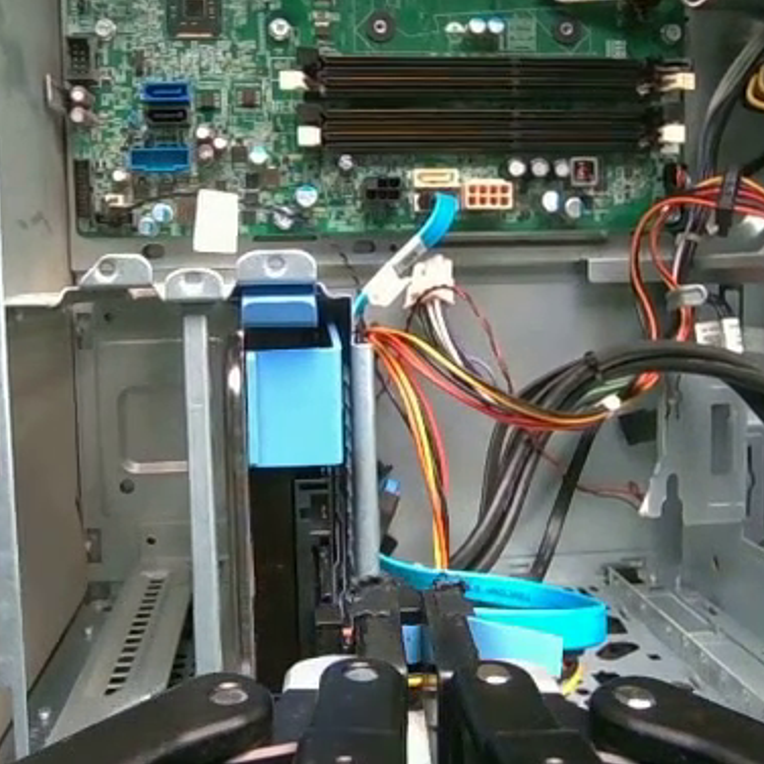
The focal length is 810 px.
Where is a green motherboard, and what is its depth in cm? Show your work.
Location: (313, 33)
Edge pixels: (66, 33), (683, 33)
Size in the image = 683 - 66 = 617 px
Real size ~ 24.2 cm
Depth = focal length * real size / size in the image = 810 * 24.2 / 617 = 31.8 cm
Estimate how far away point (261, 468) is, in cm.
18.1
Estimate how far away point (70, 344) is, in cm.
31.9
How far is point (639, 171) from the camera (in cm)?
32.6
